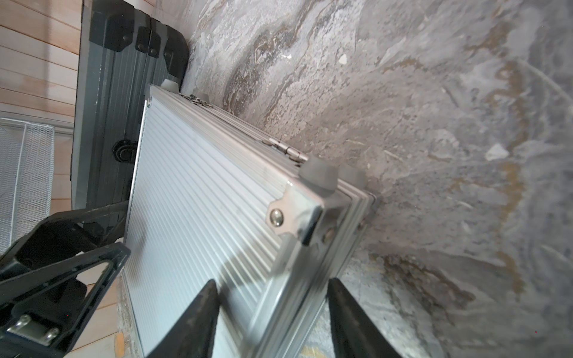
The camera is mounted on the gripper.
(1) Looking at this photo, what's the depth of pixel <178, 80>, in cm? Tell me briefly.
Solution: Depth: 28.1 cm.
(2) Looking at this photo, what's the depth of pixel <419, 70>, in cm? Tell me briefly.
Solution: Depth: 9.9 cm.
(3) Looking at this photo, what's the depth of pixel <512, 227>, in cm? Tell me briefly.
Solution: Depth: 7.7 cm.
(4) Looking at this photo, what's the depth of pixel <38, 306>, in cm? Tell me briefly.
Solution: Depth: 14.0 cm.
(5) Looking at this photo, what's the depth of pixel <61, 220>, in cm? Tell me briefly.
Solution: Depth: 19.7 cm.
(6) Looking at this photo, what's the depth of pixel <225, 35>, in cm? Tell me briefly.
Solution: Depth: 22.1 cm.
